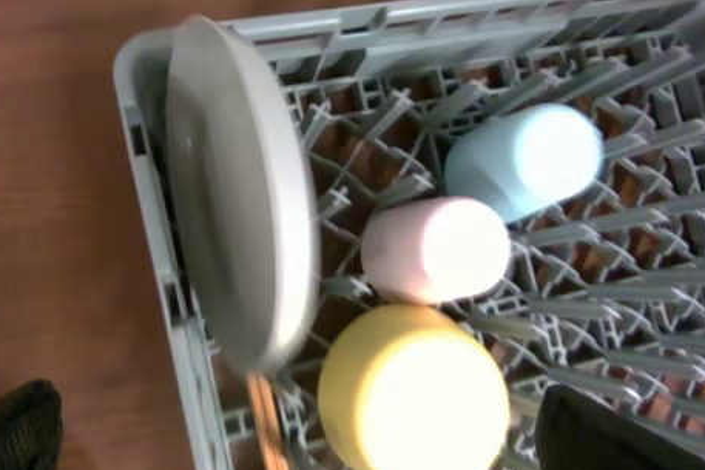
[request] If you kept only the pixel columns with index above width / 2, would the plate at pixel (236,159) still be visible?
[reply] No
[request] Counting pixel columns from the left edge, does the grey rack at pixel (634,312) come before the middle column?
[reply] No
